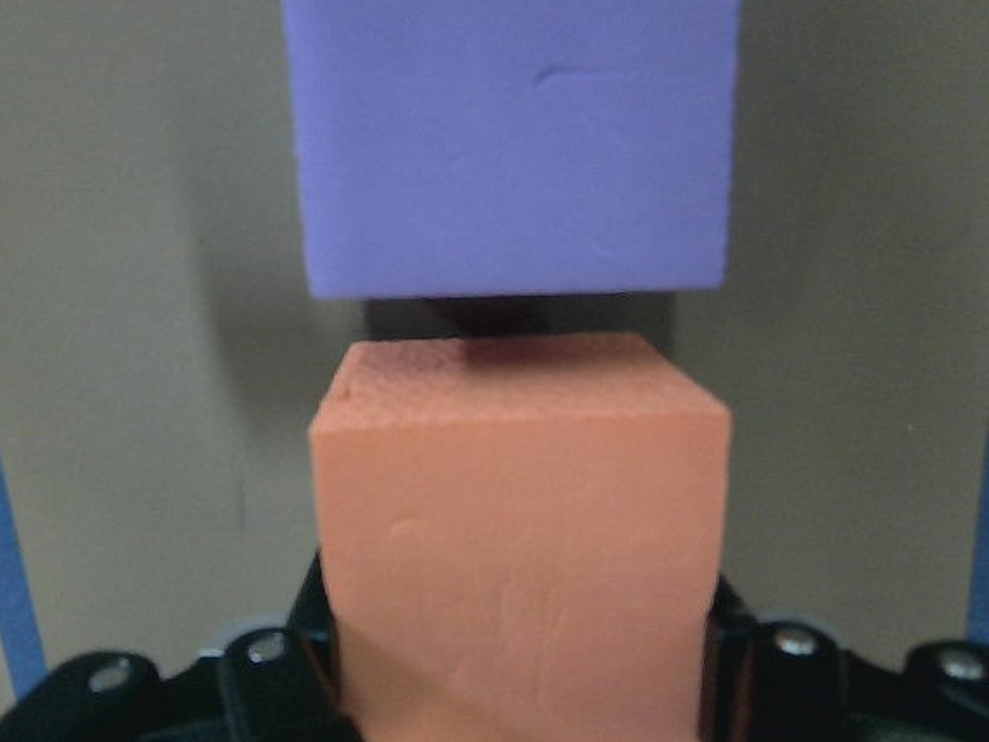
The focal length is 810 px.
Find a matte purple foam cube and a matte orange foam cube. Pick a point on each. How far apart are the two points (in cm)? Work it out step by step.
Matte purple foam cube: at (512, 120), depth: about 10.8 cm
Matte orange foam cube: at (512, 526), depth: about 11.2 cm
Gap in the image plane: about 5.5 cm
Depth gap = 11.2 - 10.8 = 0.4 cm
Straight-line distance = sqrt(gap in the image plane^2 + depth gap^2) = sqrt(5.5^2 + 0.4^2) = 5.5 cm
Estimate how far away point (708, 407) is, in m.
0.11
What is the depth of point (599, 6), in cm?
10.4
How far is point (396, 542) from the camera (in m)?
0.11
